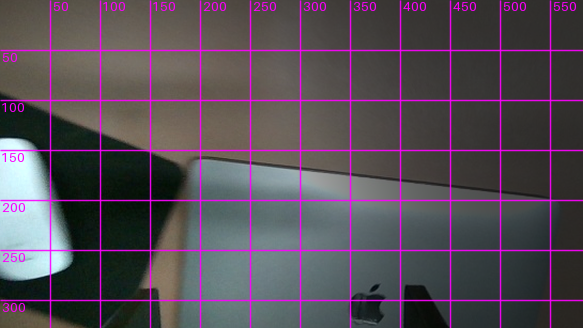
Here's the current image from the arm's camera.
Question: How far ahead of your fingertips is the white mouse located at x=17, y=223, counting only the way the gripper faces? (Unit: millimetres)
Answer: 139

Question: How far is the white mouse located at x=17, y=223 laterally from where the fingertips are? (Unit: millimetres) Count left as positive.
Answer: 207

